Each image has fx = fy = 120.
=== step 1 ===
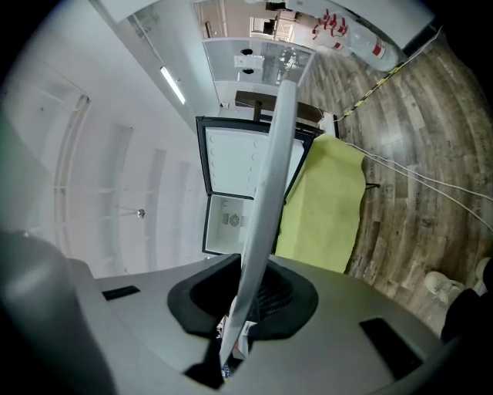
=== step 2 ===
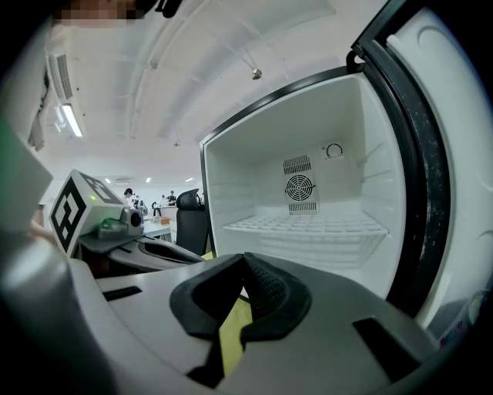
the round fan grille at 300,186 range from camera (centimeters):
34.3
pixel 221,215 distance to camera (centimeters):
32.1
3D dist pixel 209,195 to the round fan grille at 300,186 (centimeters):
27.4
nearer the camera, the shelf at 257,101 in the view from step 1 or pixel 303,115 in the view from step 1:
shelf at 257,101 in the view from step 1
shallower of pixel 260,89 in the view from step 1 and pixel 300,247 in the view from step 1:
pixel 300,247 in the view from step 1
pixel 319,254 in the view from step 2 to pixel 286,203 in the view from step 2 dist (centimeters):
19.8
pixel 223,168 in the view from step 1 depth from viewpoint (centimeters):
53.2
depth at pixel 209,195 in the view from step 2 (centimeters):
30.0
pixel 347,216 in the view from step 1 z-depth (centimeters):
45.8
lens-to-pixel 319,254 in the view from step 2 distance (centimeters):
30.7
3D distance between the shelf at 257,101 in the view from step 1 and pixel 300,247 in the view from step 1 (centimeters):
159.3
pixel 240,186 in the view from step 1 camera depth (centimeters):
61.5
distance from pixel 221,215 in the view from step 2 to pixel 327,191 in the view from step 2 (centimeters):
31.4
